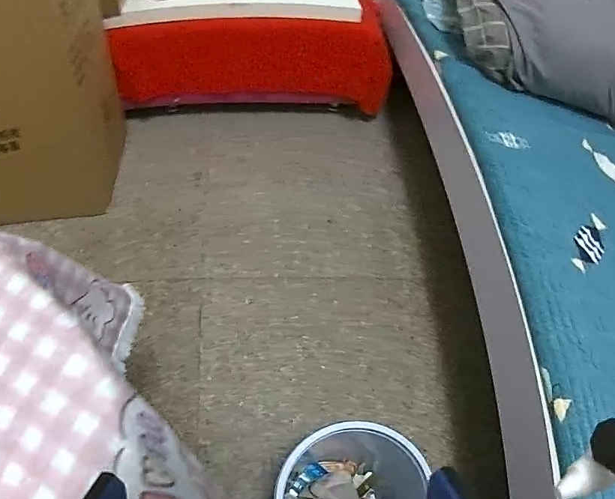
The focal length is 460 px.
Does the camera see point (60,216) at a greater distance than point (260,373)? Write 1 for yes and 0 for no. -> 1
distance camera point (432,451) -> About 89.4 cm.
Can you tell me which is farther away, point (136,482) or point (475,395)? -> Point (475,395).
